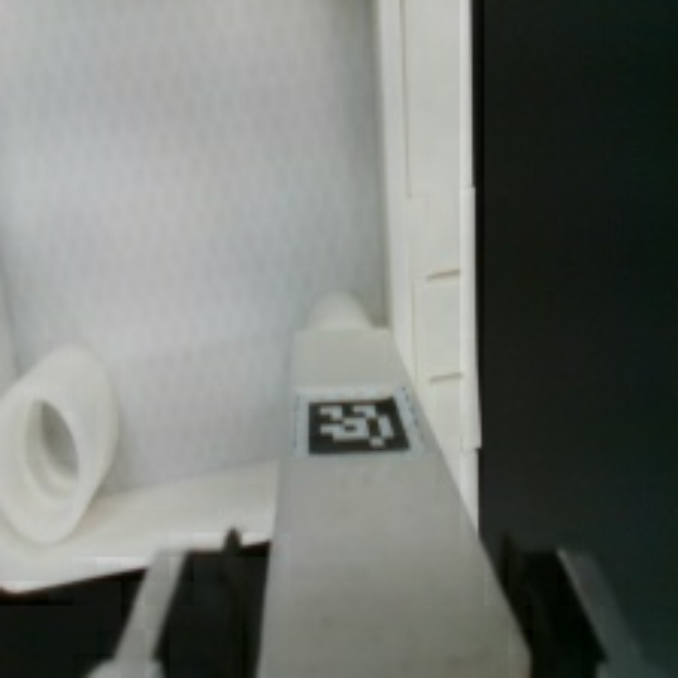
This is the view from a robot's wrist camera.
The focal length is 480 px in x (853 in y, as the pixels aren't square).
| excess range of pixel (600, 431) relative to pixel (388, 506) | 0.12 m |
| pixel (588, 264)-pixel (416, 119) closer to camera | pixel (416, 119) |
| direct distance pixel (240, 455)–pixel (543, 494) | 0.13 m |
